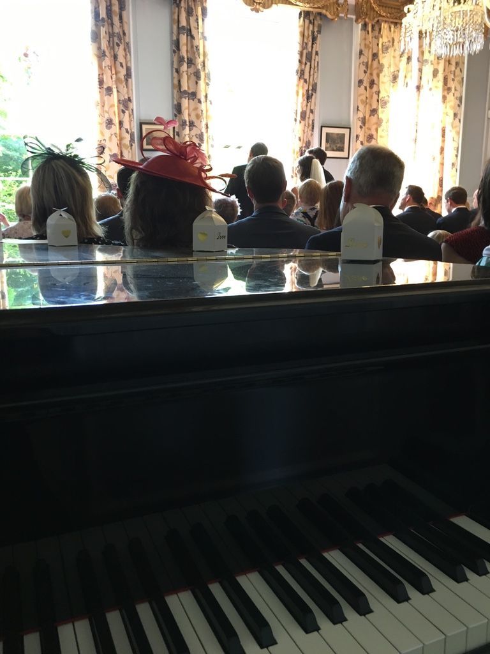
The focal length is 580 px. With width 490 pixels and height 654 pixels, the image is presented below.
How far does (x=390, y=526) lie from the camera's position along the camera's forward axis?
3.07 feet

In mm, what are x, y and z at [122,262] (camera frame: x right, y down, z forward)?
(-321, -168, 1514)

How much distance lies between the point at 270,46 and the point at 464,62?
3.29 meters

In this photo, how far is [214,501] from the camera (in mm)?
869

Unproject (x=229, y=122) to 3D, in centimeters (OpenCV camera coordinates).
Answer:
(-21, -277, 788)

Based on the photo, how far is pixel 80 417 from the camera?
0.76 metres

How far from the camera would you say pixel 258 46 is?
7.88 m

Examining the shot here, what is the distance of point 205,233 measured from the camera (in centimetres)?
201

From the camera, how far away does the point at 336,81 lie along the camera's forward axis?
8305mm

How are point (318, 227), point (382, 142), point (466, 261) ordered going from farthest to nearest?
1. point (382, 142)
2. point (318, 227)
3. point (466, 261)

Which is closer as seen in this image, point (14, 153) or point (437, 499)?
point (437, 499)

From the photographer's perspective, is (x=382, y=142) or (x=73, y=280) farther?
(x=382, y=142)

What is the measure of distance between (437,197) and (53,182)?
7.87 metres

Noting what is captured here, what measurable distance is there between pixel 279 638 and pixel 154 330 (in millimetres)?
426

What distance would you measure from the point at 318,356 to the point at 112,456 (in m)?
0.34

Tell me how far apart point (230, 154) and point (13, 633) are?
7.69m

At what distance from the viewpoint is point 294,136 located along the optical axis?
318 inches

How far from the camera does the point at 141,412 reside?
0.79 m

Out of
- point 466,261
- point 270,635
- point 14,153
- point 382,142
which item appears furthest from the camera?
point 382,142

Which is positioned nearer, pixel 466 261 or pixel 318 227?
pixel 466 261

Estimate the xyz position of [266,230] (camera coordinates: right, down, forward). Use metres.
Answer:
(0.12, -0.54, 3.28)

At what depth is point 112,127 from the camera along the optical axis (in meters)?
7.04

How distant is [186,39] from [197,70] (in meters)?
0.37
